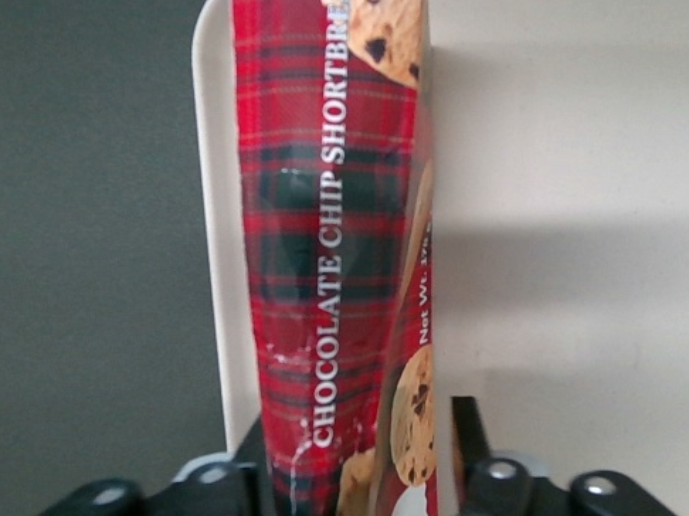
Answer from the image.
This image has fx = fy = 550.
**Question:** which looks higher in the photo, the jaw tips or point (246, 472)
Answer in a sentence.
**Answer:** In the photo, the jaw tips appear higher than point (246, 472).

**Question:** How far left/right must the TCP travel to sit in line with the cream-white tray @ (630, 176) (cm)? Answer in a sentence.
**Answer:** Relative to the jaws, the side-to-side position of the cream-white tray @ (630, 176) is 9.0 cm right.

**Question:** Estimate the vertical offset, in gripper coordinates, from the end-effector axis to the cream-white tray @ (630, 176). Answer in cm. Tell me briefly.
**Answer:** The gripper should go 6.9 cm up.

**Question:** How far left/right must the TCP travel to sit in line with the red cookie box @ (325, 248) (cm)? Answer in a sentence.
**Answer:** Relative to the jaws, the side-to-side position of the red cookie box @ (325, 248) is 0.3 cm left.

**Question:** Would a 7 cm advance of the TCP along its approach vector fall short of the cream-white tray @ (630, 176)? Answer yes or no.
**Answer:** no

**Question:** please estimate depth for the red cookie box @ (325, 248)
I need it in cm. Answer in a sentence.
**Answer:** The distance between the lens and the red cookie box @ (325, 248) is 10.2 cm.

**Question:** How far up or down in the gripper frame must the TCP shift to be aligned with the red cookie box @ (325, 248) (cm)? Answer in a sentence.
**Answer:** The gripper's vertical error to the red cookie box @ (325, 248), expressed in its own frame, is 6.0 cm up.

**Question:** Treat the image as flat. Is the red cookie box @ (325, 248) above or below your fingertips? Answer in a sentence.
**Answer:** In the image, the red cookie box @ (325, 248) is above the fingertips.

